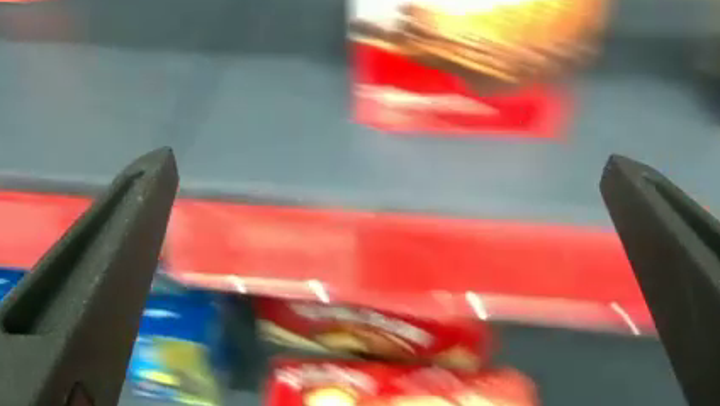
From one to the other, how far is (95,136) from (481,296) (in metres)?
0.212

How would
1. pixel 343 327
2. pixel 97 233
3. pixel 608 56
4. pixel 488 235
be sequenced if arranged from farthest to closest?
1. pixel 343 327
2. pixel 608 56
3. pixel 488 235
4. pixel 97 233

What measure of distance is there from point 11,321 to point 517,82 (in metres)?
0.235

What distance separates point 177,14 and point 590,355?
551 mm

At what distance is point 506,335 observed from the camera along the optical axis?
0.642m

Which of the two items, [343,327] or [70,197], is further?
[343,327]

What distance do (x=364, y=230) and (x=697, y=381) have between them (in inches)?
6.62

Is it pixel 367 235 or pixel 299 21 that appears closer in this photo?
pixel 367 235

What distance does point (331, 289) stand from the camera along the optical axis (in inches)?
10.34

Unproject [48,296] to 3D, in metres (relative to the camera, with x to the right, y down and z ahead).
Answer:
(-0.047, 0.014, 0.082)

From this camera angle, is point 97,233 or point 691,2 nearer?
point 97,233

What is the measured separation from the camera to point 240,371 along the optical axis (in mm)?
612

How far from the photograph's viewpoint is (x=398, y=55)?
256mm

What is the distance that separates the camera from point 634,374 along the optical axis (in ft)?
2.029

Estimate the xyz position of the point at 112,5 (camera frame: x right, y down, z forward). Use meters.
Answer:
(-0.177, -0.141, 0.389)

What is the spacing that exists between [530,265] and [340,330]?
37.6 cm

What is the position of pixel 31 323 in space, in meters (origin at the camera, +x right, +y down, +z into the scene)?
(-0.047, 0.017, 0.079)

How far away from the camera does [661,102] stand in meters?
0.309

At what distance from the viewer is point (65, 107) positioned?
307 mm

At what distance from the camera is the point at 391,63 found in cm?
26.0

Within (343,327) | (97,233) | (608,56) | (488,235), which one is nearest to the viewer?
(97,233)

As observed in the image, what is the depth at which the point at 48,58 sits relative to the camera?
1.120ft

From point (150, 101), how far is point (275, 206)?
112 millimetres
